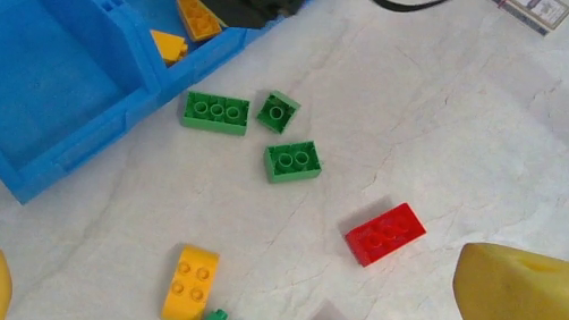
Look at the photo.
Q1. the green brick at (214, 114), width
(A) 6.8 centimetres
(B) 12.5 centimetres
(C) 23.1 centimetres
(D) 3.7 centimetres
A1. (D)

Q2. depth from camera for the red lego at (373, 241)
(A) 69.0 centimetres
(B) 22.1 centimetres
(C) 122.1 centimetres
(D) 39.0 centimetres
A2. (D)

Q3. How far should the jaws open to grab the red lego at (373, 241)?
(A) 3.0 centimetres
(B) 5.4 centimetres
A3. (A)

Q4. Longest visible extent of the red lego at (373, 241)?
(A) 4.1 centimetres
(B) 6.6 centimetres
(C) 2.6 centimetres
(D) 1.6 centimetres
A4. (B)

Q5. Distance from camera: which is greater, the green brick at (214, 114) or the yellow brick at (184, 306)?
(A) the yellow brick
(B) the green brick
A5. (B)

